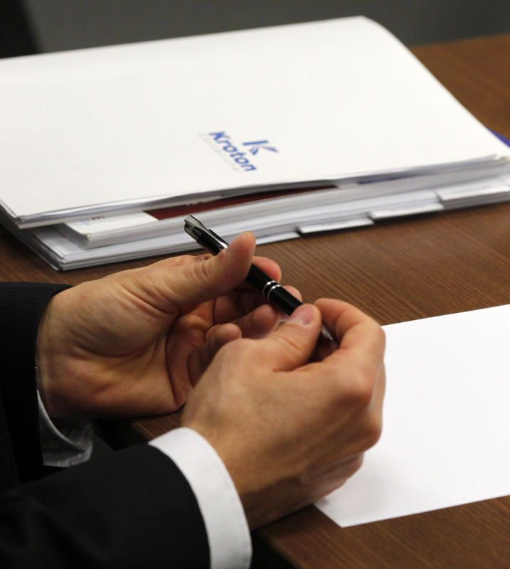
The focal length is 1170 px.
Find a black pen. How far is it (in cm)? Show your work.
Pixel: (254, 271)
Edge pixels: (184, 220), (333, 341)
Size in pixels = √((333 - 184)² + (341 - 220)²) = 192 px
True size ≈ 11.9 cm
Depth = focal length · true size / size in pixels = 1170 · 11.9 / 192 = 72.5 cm
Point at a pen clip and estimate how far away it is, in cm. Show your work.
Pixel: (204, 235)
Edge pixels: (184, 219), (221, 249)
Size in pixels = √((221 - 184)² + (249 - 219)²) = 48 px
True size ≈ 3.0 cm
Depth = focal length · true size / size in pixels = 1170 · 3.0 / 48 = 73.1 cm
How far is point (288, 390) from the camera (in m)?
0.630
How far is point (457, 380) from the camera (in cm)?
72.0
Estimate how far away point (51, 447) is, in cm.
75.1
